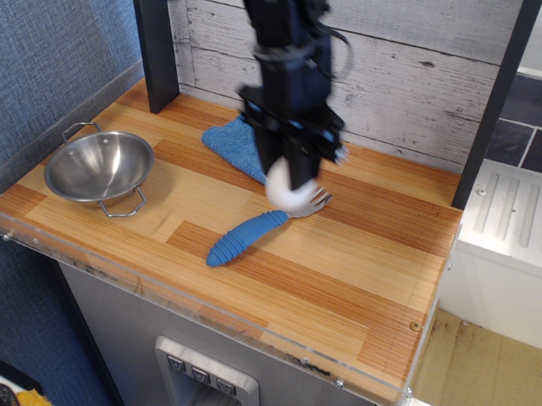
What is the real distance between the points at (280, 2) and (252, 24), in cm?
3.4
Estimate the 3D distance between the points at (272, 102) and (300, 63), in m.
0.036
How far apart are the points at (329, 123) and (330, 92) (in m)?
0.044
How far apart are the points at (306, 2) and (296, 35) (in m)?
0.021
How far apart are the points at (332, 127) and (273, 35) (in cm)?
7.0
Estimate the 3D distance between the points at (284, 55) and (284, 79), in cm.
1.8
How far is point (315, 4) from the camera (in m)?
0.327
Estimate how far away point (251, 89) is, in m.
0.398
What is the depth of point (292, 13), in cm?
31.7
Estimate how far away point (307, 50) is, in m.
0.335
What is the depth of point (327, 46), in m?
0.355
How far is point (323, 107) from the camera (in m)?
0.363
